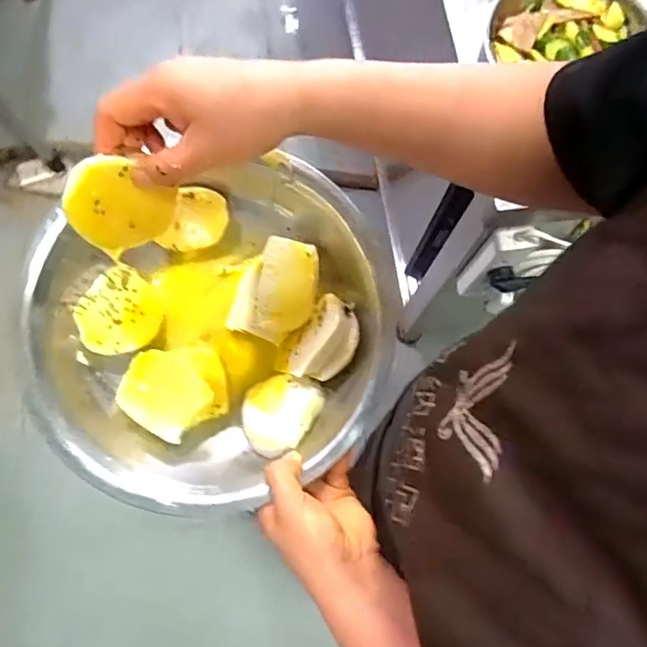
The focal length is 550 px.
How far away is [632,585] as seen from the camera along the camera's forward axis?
18.8 centimetres

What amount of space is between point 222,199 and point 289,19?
135.6 cm

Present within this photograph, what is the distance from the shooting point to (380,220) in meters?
1.167

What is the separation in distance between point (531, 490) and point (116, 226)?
0.920 ft

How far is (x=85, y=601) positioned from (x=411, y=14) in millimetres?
1678

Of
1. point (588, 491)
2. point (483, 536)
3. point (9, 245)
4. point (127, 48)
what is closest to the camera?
point (588, 491)

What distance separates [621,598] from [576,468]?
0.161 feet

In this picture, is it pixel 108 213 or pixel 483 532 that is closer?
pixel 483 532

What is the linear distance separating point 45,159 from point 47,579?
114.0 cm

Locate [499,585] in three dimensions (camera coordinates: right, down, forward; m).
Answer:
(0.074, 0.110, 0.232)

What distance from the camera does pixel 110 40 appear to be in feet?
5.643

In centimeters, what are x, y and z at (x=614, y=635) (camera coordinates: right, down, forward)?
(9.8, 10.5, 18.6)

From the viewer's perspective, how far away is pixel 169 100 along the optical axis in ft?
1.003

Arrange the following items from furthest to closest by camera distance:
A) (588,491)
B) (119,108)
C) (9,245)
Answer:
1. (9,245)
2. (119,108)
3. (588,491)

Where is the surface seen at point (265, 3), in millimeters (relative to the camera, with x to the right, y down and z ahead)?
(-163, -908, 1567)

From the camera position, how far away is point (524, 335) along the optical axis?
275 mm

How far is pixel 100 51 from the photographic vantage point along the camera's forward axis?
173.1cm

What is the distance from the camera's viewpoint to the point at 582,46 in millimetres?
634

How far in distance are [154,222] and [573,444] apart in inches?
10.95

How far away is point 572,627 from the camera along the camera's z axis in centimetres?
19.8

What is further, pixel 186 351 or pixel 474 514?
pixel 186 351

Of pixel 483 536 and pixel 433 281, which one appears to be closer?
pixel 483 536

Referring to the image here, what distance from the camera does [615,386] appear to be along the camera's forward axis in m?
0.221
